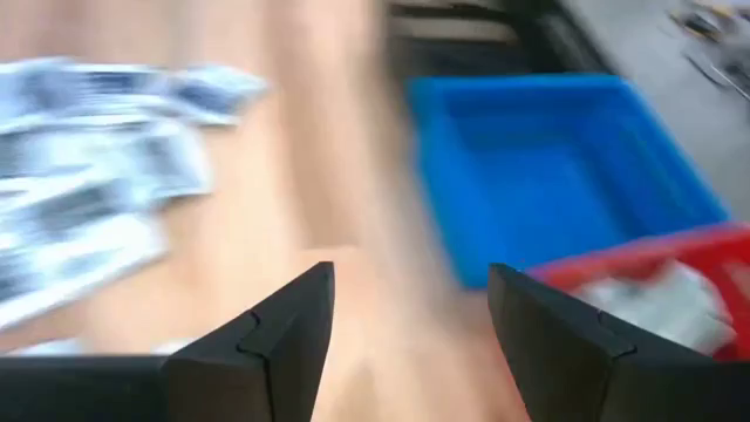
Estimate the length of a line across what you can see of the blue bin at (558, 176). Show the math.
Physical size ≈ 15.0 cm
Edge pixels: (426, 189), (659, 125)
Apparent size = √((659 − 426)² + (189 − 125)²) = 242 px
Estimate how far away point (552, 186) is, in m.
0.264
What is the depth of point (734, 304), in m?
0.208
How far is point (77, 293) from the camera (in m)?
0.169
